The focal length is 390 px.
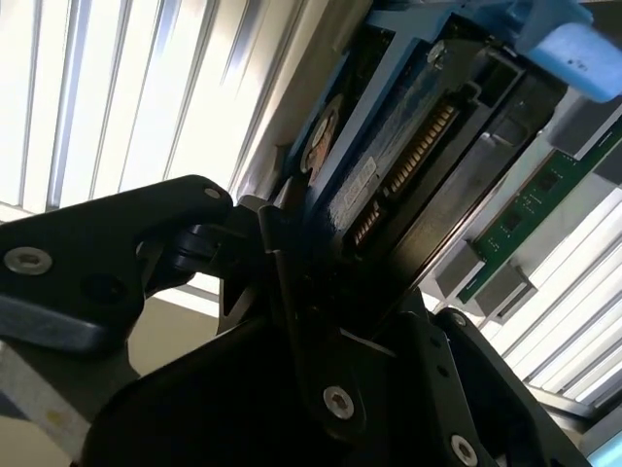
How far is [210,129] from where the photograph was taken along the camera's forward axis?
9.13 inches

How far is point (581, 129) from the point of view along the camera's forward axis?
202 mm

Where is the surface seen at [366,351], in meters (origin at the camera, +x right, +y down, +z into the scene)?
(0.014, 0.028, 0.091)

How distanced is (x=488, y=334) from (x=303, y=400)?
29.7 centimetres

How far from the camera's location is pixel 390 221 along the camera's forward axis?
3.93 inches

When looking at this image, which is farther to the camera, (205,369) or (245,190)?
(245,190)

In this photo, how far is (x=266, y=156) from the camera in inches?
8.95

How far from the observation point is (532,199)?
228 millimetres

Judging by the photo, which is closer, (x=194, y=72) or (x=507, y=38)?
(x=507, y=38)

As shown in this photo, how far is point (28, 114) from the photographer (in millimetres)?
229

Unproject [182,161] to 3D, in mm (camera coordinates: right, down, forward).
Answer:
(-80, -44, 243)

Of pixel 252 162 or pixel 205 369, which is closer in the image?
pixel 205 369

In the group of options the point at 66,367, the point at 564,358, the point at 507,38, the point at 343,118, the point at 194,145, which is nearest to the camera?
the point at 66,367

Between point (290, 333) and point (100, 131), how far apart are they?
0.711 feet

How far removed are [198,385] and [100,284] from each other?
0.025 m

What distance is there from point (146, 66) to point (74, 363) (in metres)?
0.197

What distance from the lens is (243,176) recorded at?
0.247 meters

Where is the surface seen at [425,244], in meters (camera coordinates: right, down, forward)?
(0.029, 0.003, 0.096)

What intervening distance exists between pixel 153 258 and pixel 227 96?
0.154 m

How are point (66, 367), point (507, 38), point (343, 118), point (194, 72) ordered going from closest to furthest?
point (66, 367)
point (507, 38)
point (343, 118)
point (194, 72)

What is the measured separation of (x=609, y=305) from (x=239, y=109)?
0.312 metres

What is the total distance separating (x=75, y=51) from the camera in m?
0.210

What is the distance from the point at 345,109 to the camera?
14.9 centimetres
